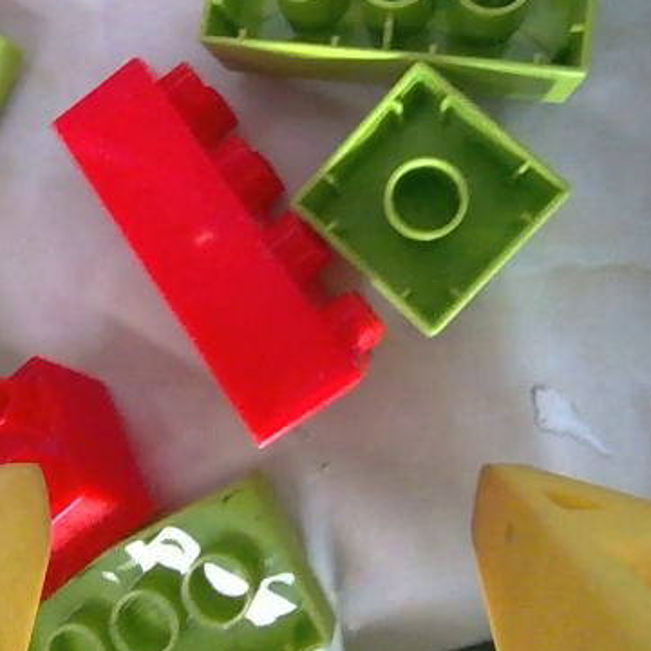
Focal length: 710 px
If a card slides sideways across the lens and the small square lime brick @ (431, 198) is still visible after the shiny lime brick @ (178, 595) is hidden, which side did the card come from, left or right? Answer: left
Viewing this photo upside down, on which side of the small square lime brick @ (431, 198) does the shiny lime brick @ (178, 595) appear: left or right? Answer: right
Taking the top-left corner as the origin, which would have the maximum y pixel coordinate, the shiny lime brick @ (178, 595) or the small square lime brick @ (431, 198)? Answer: the shiny lime brick
